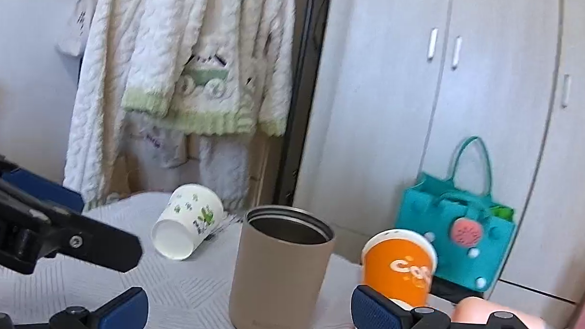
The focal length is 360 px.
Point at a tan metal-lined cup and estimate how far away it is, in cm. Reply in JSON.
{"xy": [286, 247], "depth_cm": 25.8}
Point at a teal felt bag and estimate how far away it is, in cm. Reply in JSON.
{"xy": [469, 229], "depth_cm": 71.3}
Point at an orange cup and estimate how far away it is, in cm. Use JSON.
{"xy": [399, 260], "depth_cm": 33.8}
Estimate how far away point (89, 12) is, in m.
1.105
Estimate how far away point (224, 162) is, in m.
1.168
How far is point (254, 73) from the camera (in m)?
0.938
